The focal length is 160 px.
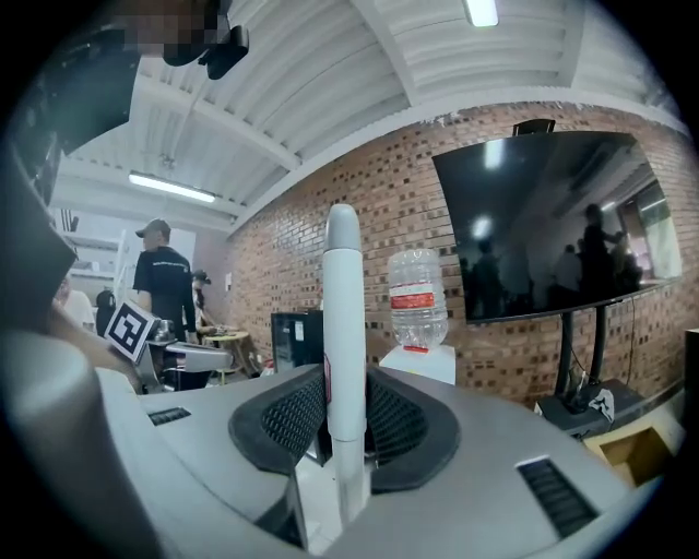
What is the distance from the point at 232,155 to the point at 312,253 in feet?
6.157

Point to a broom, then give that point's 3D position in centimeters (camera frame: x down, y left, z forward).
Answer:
(341, 318), at (2.1, 0.4, 8.1)

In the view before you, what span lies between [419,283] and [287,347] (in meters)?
0.871

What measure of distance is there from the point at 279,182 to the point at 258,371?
2.701 meters

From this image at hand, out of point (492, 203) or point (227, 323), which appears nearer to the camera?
point (492, 203)

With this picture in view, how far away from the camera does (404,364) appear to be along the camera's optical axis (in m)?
0.614

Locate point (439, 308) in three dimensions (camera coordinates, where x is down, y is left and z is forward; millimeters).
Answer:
(134, -383, 640)

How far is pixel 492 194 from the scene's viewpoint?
48.8cm

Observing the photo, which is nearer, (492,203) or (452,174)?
(492,203)

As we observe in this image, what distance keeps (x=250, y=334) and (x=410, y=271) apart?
2404mm

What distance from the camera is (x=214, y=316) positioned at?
330.5cm

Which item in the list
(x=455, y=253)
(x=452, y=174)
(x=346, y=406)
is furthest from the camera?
(x=455, y=253)

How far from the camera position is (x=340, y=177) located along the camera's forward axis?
1.446 metres

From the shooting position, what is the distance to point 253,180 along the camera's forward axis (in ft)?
7.337

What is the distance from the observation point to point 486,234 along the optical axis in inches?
19.84

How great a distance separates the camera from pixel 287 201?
1.878 meters

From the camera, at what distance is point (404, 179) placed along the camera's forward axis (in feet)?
3.616

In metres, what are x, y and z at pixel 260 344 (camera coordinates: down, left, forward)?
(0.908, 1.178, 1.974)
